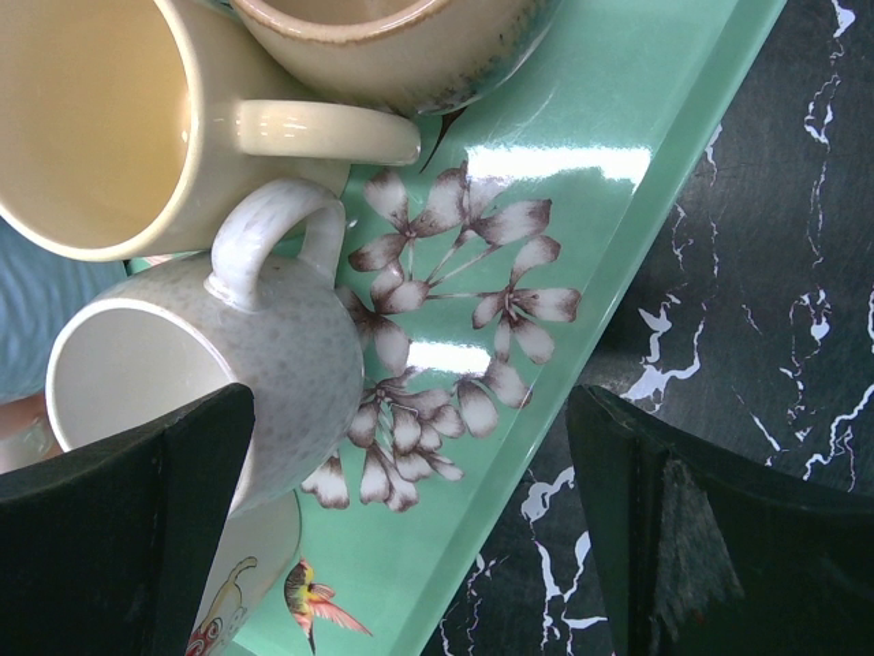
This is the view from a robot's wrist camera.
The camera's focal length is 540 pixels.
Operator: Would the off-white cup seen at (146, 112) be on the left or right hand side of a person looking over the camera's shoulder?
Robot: left
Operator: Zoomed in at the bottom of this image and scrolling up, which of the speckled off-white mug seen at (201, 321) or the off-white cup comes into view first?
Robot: the speckled off-white mug
